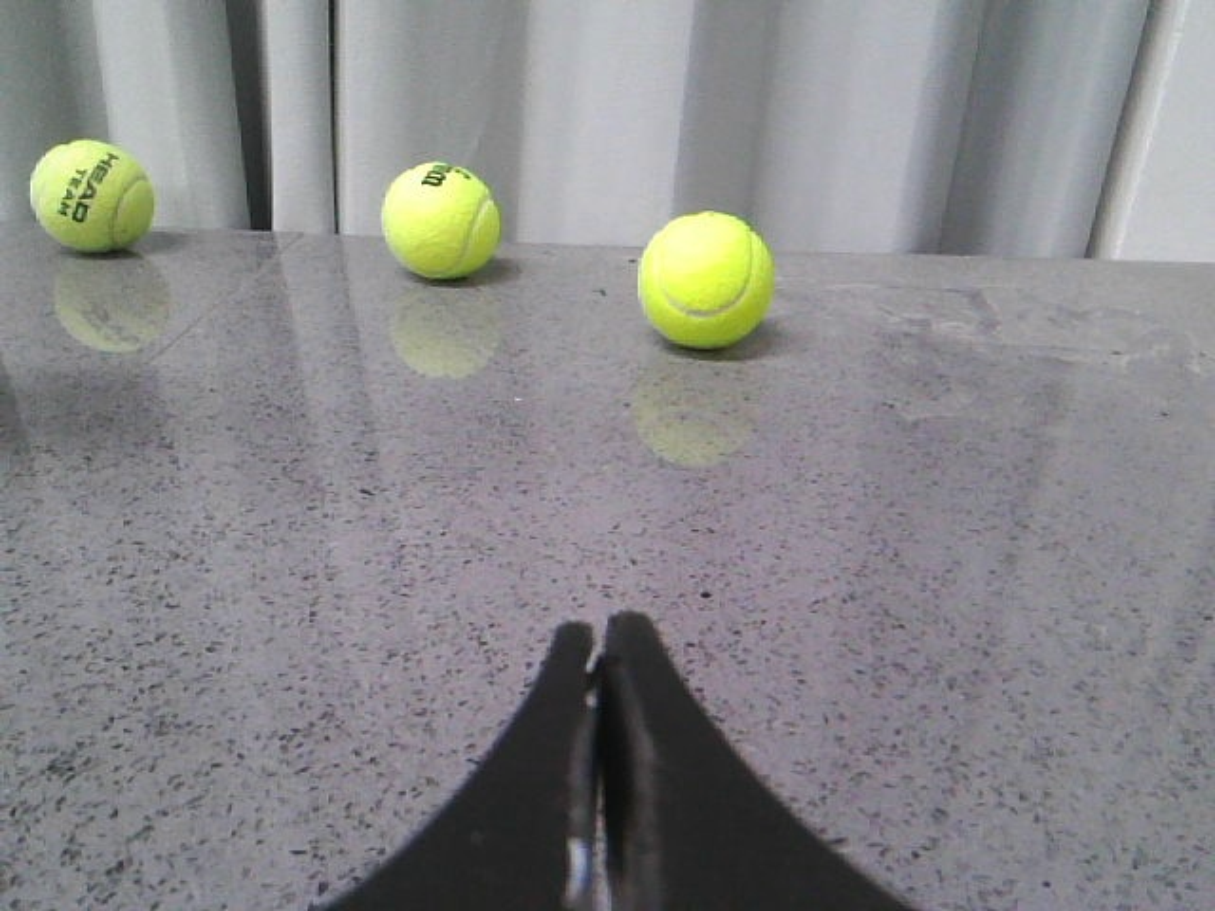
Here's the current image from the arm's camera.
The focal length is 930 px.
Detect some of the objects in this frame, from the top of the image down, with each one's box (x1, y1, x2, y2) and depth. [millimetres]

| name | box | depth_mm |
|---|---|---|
| yellow-green tennis ball | [30, 139, 154, 252] | 550 |
| yellow-green tennis ball | [382, 163, 501, 279] | 528 |
| yellow-green tennis ball | [638, 211, 775, 349] | 437 |

